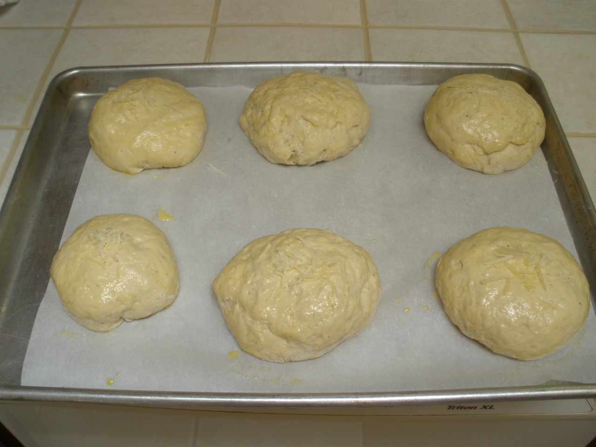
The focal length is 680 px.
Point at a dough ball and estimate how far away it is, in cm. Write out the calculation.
Position in the image: (298, 294)
Edges: (221, 308), (378, 278)
Span in the image = √((378 − 221)² + (308 − 278)²) = 160 px
True span ≈ 12.0 cm
Depth = focal length × true span ÷ span in the image = 680 × 12.0 ÷ 160 = 51.0 cm
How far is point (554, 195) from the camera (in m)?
0.585
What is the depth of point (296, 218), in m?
0.580
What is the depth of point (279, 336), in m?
0.504
